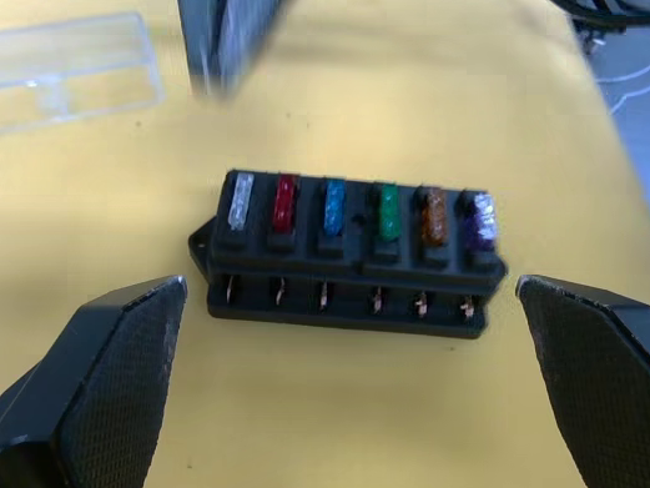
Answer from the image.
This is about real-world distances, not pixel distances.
Between the point at (101, 335) and the point at (276, 227), the distance is 85 millimeters.
The Euclidean distance from the point at (555, 313) to the point at (58, 116) measures 208 millimeters.
The camera is separated from the point at (567, 34) by 273 millimeters.
The point at (101, 335) appears at a camera distance of 67 millimeters.
Measured from the camera, the point at (555, 313) is 90 millimeters away.
Along the camera's viewing axis, the point at (160, 405) is 85 millimeters out.
The distance from the point at (567, 34) to the point at (161, 340) is 280 millimeters.
